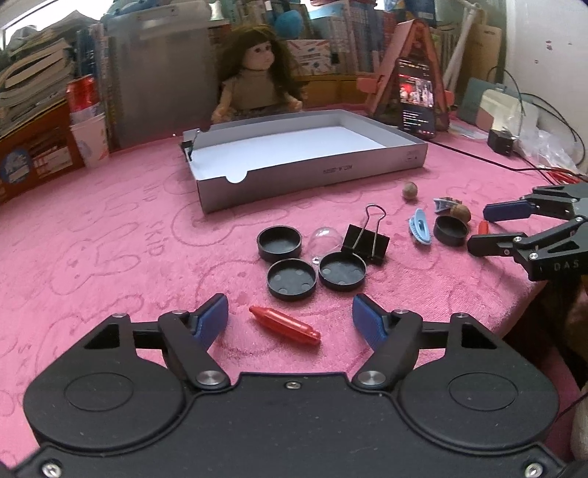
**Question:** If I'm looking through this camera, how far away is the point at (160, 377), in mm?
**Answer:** Estimated at 55 millimetres.

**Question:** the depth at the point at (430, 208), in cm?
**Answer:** 26.0 centimetres or so.

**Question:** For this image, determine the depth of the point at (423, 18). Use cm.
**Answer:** Close to 58.7 centimetres.

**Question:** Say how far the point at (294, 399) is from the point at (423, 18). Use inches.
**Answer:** It's about 38.1 inches.

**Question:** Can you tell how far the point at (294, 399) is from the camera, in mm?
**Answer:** 53 millimetres, roughly.

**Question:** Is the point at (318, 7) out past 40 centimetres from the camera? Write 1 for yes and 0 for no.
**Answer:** 1

